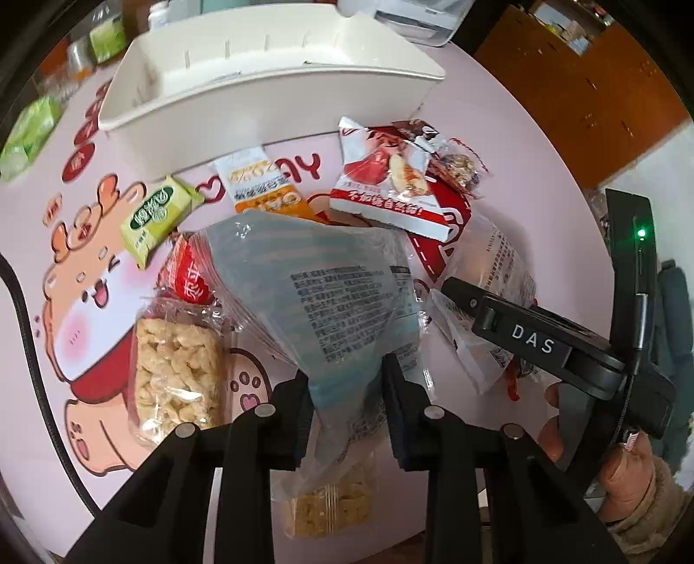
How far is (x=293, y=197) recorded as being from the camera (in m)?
0.162

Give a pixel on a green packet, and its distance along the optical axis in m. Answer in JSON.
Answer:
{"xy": [154, 216], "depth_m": 0.159}

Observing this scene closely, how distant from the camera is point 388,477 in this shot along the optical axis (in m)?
0.168

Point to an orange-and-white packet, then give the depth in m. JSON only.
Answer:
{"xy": [264, 188], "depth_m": 0.165}

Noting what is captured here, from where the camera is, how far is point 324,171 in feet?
0.725

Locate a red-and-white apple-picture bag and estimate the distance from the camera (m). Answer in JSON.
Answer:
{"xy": [385, 182], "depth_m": 0.179}

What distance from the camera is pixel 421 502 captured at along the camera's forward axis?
0.549 feet

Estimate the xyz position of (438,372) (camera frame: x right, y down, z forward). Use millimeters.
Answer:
(75, 63, 199)

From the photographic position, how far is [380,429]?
12.3 cm

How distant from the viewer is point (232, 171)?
17.2 cm

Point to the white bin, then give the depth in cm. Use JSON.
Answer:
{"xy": [260, 82], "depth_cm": 13.7}

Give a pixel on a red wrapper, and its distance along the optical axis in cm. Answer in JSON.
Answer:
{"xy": [190, 277], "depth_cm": 14.7}

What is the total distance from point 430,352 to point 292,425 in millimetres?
152

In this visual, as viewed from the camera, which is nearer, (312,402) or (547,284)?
(312,402)

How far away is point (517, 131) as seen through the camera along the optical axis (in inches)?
14.07

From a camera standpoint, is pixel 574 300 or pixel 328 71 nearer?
pixel 328 71

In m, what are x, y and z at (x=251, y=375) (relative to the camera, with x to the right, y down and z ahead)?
(-0.063, 0.054, 0.167)

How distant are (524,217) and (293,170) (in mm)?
285

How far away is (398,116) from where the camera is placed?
0.238 metres

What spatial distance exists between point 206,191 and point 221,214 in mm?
29

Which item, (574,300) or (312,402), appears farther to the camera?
(574,300)

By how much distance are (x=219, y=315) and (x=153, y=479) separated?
4.85 inches

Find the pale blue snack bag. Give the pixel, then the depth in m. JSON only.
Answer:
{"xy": [329, 295], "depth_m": 0.112}
